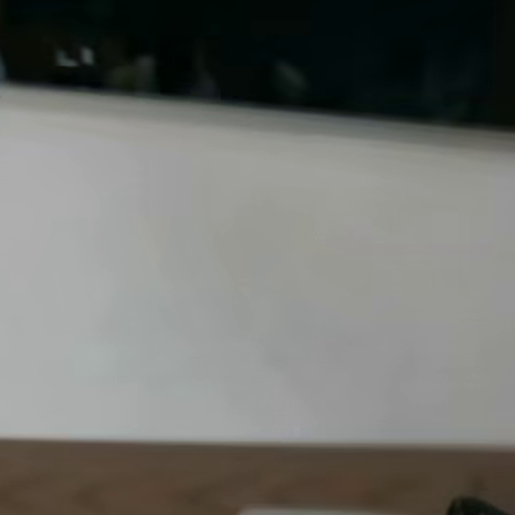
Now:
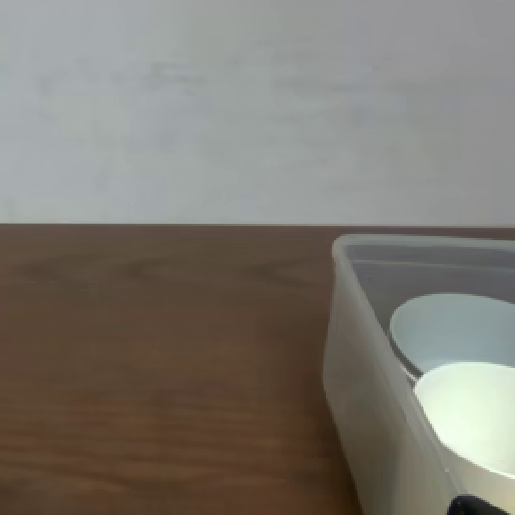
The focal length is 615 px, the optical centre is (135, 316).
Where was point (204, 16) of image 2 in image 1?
[148, 283]
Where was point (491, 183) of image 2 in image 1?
[392, 411]
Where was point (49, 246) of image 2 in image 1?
[10, 465]
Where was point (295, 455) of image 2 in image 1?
out of view
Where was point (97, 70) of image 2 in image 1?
[58, 320]
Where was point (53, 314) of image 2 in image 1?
out of view
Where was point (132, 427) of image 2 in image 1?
out of view
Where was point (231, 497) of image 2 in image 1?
out of view
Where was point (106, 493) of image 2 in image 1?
out of view
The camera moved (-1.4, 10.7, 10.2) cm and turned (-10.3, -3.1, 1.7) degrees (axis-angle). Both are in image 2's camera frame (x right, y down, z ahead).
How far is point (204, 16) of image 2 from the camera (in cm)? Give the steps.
Same point in image 1: (148, 283)
Lens distortion: small
With the camera's turn undone = (148, 283) rotated by (10.3, 3.1, -1.7) degrees = (180, 169)
Parallax in y = 169 - 16 = 153 px
Pixels from centre = 169 - 316 = -147 px
Depth = (focal length · move down - pixels from centre · move ahead) / parallax = (615 · 10.7 - (-147) · 10.2) / 153 = (6580.5 - (-1499.4)) / 153 = 8079.9 / 153 = 52.8 cm
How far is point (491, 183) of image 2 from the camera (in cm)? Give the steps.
Same point in image 1: (392, 411)
Lens distortion: small
With the camera's turn undone = (392, 411) rotated by (10.3, 3.1, -1.7) degrees = (430, 292)
Parallax in y = 292 - 183 = 109 px
Pixels from centre = 292 - 316 = -24 px
Depth = (focal length · move down - pixels from centre · move ahead) / parallax = (615 · 10.7 - (-24) · 10.2) / 109 = (6580.5 - (-244.8)) / 109 = 6825.3 / 109 = 62.6 cm
